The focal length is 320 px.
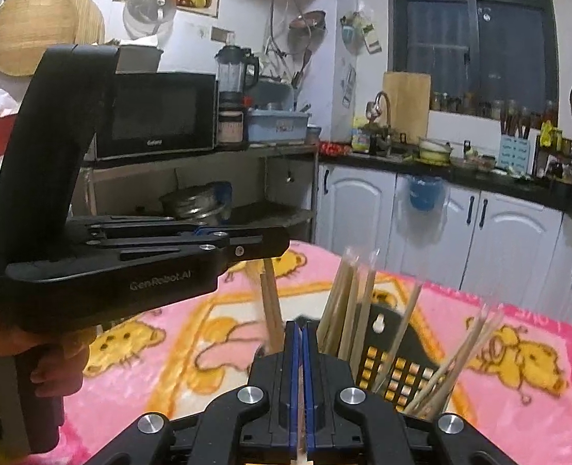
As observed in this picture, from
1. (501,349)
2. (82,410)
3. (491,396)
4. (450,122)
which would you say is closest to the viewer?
(82,410)

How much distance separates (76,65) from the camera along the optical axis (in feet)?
0.263

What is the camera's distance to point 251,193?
1843 millimetres

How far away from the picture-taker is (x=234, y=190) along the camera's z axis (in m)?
1.723

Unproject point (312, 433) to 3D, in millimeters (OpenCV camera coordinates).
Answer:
(6, 50, 67)

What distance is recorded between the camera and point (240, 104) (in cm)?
117.7

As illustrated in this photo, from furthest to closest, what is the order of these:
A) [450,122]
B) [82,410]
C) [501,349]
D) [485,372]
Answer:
1. [450,122]
2. [501,349]
3. [485,372]
4. [82,410]

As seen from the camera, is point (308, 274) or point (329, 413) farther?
point (308, 274)

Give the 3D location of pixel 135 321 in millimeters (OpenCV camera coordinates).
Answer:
(-264, 150, 493)

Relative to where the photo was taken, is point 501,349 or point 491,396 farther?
point 501,349

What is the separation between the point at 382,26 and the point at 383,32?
0.168ft

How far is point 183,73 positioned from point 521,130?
5.759ft

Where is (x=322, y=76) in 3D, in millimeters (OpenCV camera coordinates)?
(217, -975, 1793)

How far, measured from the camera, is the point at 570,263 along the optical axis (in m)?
0.777

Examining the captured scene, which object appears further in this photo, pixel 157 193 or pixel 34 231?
pixel 157 193

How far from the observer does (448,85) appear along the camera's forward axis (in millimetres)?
1710

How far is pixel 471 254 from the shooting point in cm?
127.8

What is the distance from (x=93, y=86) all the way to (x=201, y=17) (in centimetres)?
158.8

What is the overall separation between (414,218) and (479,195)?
338 mm

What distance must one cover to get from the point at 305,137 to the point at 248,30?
711 millimetres

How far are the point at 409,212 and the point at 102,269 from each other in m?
1.486

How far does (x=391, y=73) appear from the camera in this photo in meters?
1.781

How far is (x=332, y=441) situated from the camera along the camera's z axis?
0.064 m
